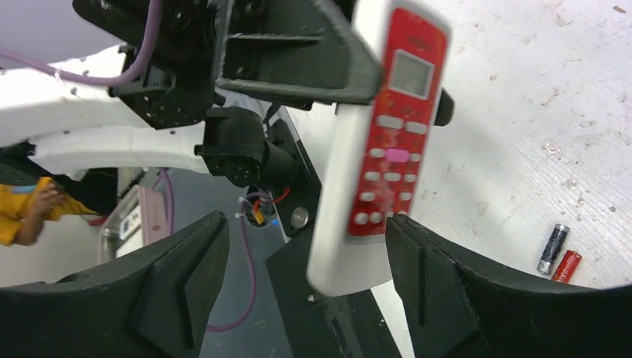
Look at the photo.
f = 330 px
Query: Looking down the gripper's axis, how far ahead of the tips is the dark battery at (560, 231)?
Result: 5.3 centimetres
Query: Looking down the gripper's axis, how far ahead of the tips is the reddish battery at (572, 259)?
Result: 3.1 centimetres
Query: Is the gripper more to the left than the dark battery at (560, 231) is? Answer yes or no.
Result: Yes
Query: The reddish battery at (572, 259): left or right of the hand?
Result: Right
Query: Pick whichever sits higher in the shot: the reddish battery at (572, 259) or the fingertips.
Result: The fingertips
